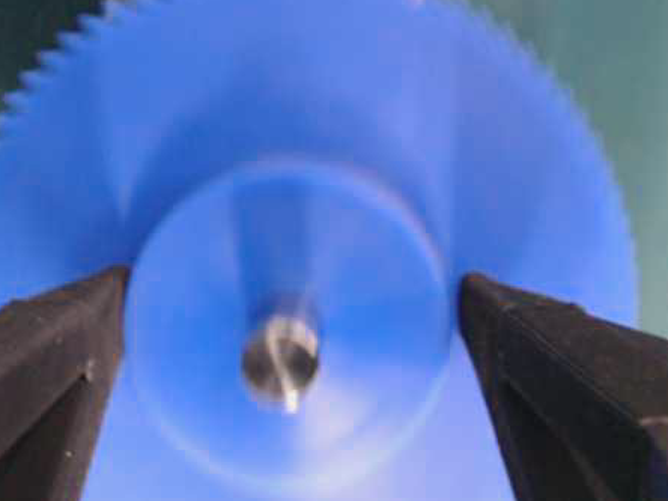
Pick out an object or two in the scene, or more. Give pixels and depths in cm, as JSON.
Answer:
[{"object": "shaft", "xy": [282, 358], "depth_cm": 15.2}, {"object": "small gear", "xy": [324, 107], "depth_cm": 14.8}]

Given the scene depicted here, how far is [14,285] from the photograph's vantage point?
6.67 inches

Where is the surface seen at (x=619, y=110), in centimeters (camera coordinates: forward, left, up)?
(21.0, -6.3, 3.1)

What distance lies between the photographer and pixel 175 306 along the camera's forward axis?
0.152 m

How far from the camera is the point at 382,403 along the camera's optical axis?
0.146 m

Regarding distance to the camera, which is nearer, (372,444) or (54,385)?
(54,385)

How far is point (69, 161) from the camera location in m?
0.150

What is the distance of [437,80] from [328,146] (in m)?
0.020

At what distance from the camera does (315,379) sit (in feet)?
0.505

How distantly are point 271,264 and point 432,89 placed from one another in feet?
0.122

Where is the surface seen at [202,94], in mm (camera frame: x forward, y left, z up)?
(147, 20, 24)

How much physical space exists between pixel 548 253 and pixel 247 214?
0.163ft

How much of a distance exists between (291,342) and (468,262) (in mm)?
31

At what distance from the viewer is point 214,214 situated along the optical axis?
14.3 centimetres

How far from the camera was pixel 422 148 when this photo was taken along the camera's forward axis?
0.493 feet

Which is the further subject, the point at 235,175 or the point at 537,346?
the point at 235,175

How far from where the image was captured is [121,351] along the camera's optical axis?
158 mm

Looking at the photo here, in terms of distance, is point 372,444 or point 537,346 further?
point 372,444
